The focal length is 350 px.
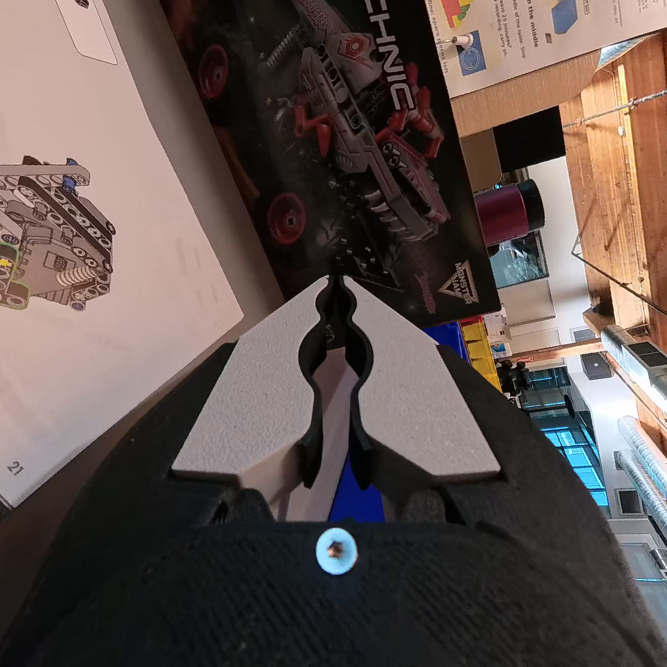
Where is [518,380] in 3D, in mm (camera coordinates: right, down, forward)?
(1168, 286, 2211)

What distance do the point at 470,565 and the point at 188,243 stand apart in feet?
0.570

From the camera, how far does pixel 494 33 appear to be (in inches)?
11.06

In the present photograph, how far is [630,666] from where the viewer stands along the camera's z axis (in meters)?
0.043

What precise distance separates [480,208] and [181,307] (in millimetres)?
340

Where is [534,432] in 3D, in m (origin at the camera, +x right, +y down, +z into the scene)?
(0.041, 0.020, 0.073)

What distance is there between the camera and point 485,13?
0.275 m

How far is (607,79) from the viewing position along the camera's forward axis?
445.3 cm

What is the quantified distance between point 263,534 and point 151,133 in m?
0.188

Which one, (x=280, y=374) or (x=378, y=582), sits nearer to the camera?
(x=378, y=582)

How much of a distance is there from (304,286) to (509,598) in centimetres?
21.5

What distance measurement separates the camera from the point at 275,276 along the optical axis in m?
0.249

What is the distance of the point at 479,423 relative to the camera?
0.243 ft

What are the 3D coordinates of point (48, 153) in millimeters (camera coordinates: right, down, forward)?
(-102, -65, 120)

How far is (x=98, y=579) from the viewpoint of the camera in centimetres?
5.3

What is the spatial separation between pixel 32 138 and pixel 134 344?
7.9cm

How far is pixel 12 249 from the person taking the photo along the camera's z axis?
10.5cm

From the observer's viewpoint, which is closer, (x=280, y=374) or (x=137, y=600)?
(x=137, y=600)

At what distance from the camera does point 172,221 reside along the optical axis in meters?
0.167
